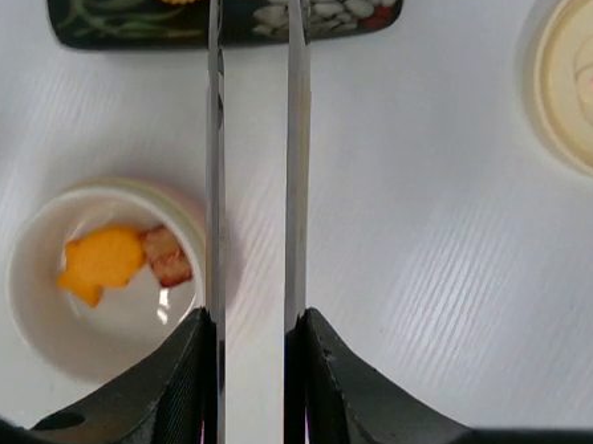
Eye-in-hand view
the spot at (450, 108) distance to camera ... 298 millimetres
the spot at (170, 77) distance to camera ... 304 millimetres
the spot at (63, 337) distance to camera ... 286 millimetres
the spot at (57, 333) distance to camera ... 285 millimetres
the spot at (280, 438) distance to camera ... 322 millimetres
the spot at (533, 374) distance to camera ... 310 millimetres
